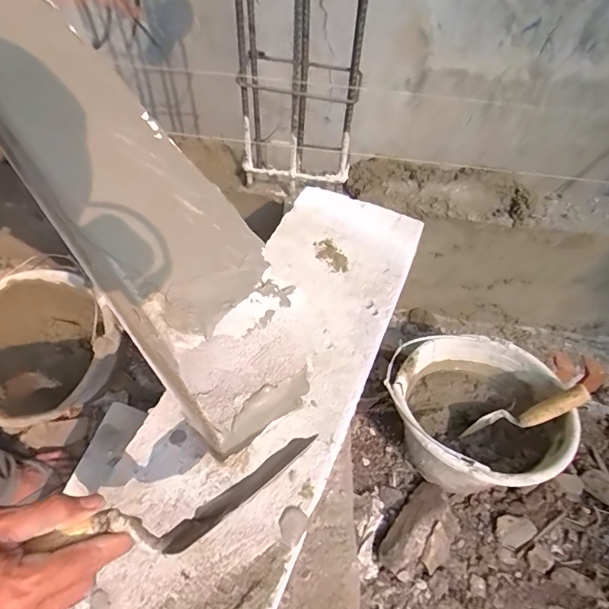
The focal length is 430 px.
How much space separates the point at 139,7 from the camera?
1.158 metres

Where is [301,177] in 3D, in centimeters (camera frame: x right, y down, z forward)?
(-0.5, -23.0, 78.3)

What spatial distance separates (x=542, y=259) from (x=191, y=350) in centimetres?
76.8

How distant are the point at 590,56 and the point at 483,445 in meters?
0.970

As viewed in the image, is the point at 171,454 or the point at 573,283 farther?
the point at 573,283

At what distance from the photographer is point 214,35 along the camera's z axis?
1.165 metres

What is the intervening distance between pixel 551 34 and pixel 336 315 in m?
0.922

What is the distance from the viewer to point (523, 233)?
0.777 m

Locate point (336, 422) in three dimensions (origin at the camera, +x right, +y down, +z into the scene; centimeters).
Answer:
(3.3, 12.3, 45.3)

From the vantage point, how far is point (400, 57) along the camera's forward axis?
46.44 inches

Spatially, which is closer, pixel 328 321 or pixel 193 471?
pixel 193 471

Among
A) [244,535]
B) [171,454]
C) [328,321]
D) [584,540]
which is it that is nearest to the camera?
[244,535]

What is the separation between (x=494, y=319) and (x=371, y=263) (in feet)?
1.700

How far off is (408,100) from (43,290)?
1.183m

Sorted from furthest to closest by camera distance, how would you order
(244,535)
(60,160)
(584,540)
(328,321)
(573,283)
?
(573,283), (584,540), (328,321), (244,535), (60,160)

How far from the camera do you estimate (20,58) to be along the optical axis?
36.2 cm

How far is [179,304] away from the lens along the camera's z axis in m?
0.287

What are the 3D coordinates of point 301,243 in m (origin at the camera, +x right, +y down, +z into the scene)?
(-0.004, -0.084, 0.595)

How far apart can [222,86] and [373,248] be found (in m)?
0.923

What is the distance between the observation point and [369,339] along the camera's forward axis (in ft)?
1.674

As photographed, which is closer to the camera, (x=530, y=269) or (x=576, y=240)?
(x=576, y=240)

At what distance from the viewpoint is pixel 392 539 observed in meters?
0.733

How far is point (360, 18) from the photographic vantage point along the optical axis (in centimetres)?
57.1
